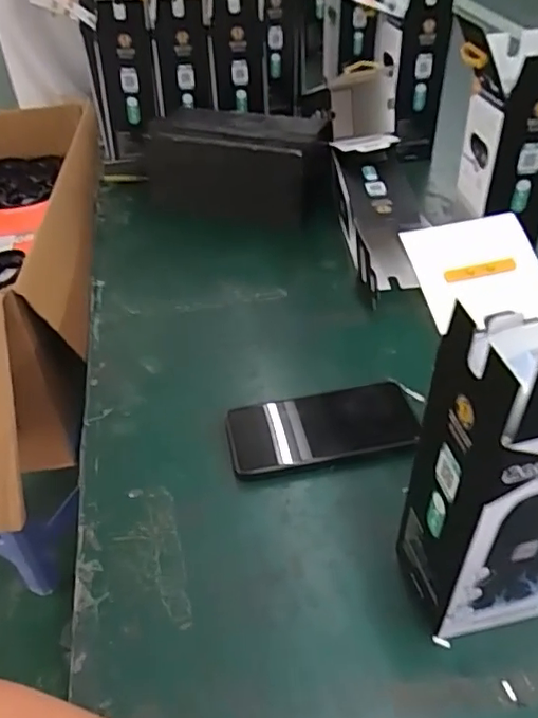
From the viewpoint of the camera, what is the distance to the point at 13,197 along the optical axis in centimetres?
113.1

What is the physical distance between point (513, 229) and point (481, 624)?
256 millimetres

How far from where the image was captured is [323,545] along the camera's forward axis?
45.2 centimetres

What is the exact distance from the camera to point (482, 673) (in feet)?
1.263

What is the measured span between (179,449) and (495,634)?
11.17 inches

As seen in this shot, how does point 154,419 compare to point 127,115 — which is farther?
point 127,115

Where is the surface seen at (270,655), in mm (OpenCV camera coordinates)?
(1, 200, 400)

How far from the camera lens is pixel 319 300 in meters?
0.696

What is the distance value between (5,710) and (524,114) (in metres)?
0.660

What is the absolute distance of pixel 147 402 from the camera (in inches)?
22.74

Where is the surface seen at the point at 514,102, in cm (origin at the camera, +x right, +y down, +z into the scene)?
(24.1, -25.3, 60.8)

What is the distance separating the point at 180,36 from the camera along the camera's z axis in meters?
0.845

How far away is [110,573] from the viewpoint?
0.442 metres

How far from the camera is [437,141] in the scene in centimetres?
94.9

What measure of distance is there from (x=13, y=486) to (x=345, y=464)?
1.378 ft

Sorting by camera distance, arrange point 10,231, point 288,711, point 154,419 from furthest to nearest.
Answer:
point 10,231
point 154,419
point 288,711

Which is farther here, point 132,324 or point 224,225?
point 224,225

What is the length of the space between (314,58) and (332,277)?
1045mm

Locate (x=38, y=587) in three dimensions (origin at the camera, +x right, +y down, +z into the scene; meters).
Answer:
(-0.474, 0.469, 1.204)

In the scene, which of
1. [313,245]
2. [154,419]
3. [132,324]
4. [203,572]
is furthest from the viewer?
[313,245]

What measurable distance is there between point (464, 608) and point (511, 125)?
0.479 metres

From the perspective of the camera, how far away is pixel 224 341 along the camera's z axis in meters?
0.644

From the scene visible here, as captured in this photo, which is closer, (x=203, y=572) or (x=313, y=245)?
(x=203, y=572)
